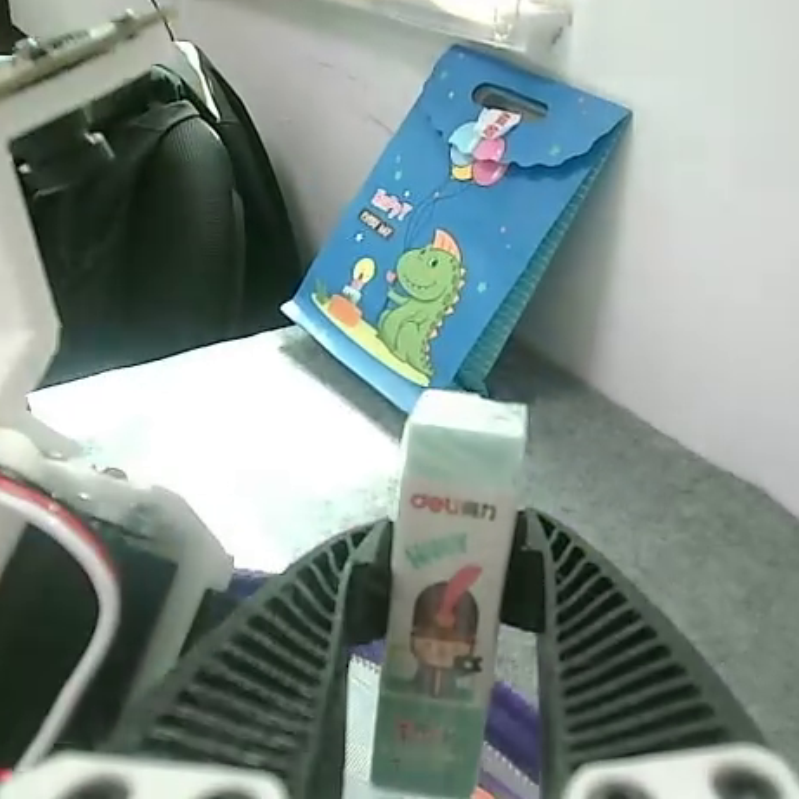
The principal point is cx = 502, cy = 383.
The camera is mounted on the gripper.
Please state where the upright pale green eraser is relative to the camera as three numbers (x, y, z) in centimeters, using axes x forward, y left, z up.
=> (12.1, 0.8, -3.5)
